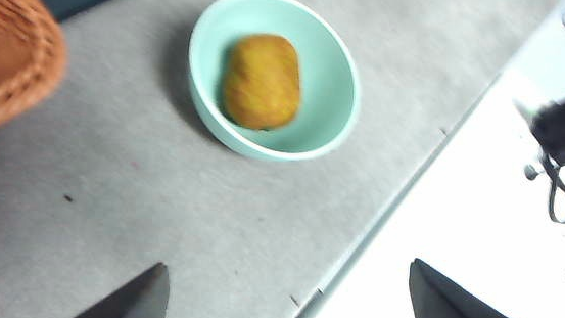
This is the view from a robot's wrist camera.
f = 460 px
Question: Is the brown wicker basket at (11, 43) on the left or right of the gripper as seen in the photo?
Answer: Pretty sure it's left.

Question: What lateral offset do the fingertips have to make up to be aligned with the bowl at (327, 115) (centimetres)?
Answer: Should be 2.5 cm to the right.

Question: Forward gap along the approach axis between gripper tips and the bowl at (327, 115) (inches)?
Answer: 8.7 in ahead.

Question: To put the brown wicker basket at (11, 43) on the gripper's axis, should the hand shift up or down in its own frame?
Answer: Shift up.

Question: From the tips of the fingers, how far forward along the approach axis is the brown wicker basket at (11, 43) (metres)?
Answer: Still 0.143 m.

